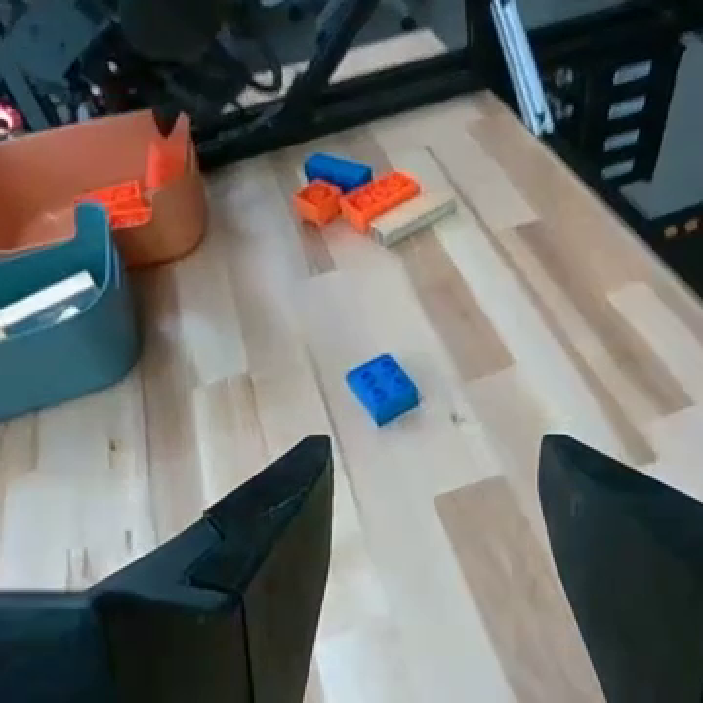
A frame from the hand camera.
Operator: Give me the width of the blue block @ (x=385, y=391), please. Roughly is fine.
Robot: approx. 3 centimeters
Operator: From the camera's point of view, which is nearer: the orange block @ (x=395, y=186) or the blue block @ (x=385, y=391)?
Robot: the blue block
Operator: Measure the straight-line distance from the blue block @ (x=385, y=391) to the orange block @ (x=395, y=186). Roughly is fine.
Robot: approx. 23 centimeters
